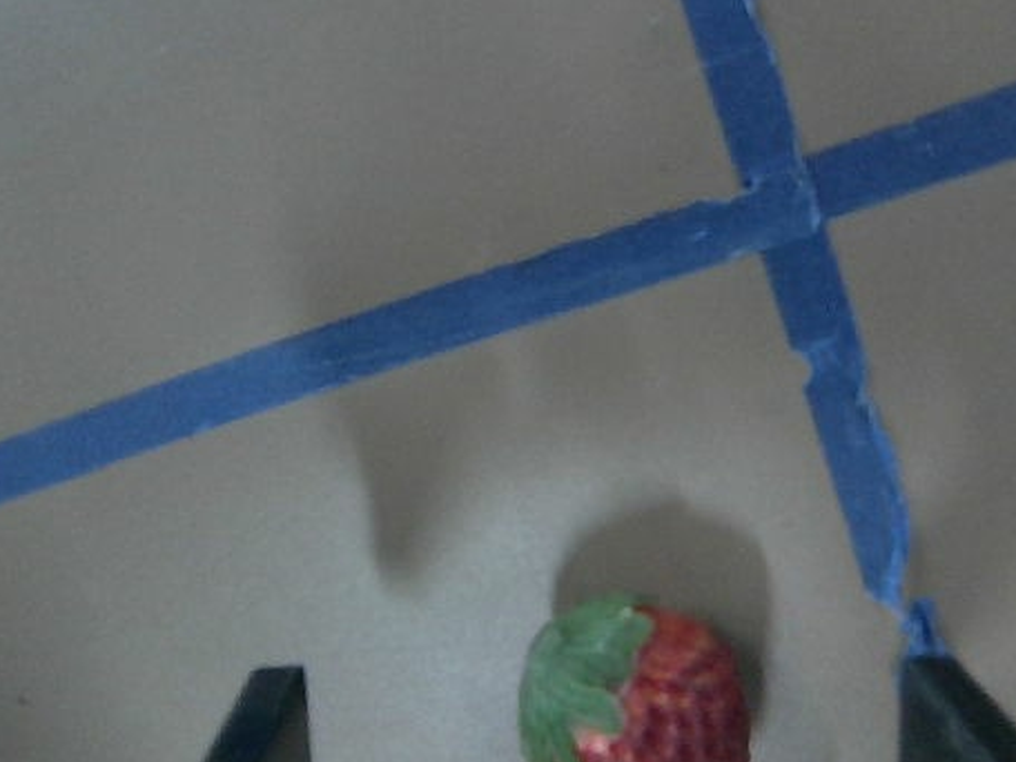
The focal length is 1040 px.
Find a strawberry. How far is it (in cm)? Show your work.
Location: (633, 696)
Opposite edges: (519, 716), (748, 723)
Size in pixels = √((748 - 519)² + (723 - 716)²) = 229 px
Actual size ≈ 3.4 cm
Depth = focal length × actual size / size in pixels = 1040 × 3.4 / 229 = 15.4 cm
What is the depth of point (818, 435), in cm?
15.3
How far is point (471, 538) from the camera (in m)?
0.164
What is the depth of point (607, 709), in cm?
14.1
